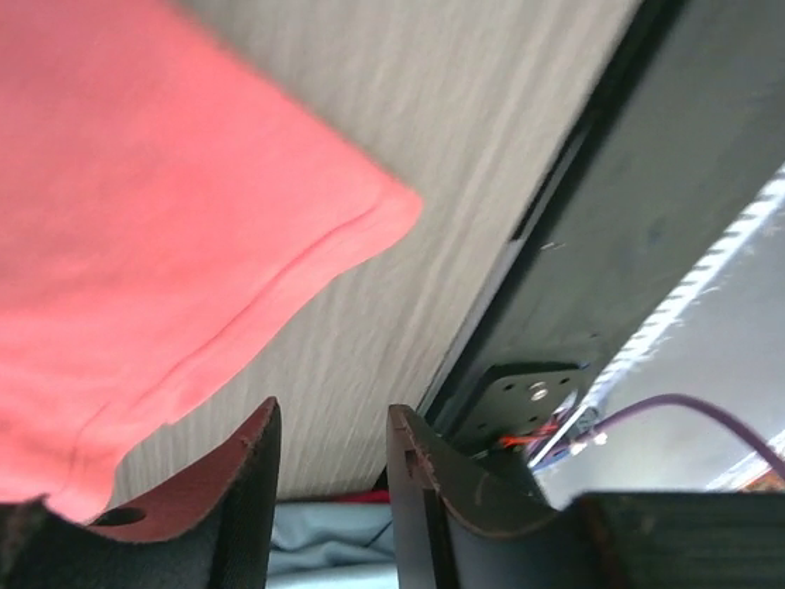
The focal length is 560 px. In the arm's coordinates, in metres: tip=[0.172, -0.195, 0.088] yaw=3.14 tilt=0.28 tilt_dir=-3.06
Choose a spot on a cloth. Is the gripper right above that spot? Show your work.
Cloth: at (120, 207)
Spot straight below the gripper: (279, 235)
Offset right in the picture ~ -0.048 m
Offset up in the picture ~ 0.022 m
Picture right, in the arm's axes = (cos(yaw), sin(yaw)) = (cos(3.14), sin(3.14)) = (-1.000, 0.002)
Picture up, in the arm's axes = (-sin(yaw), cos(yaw)) = (-0.002, -1.000)
Move = offset right * picture right + offset up * picture up = -0.048 * (-1.000, 0.002) + 0.022 * (-0.002, -1.000) = (0.048, -0.022) m
Goal = tip + move = (0.172, -0.195) + (0.048, -0.022) = (0.220, -0.217) m
Length of the move = sqrt(0.048**2 + (-0.022)**2) = 0.053 m
Lined up (within 0.02 m)? 0.053 >= 0.02, so no
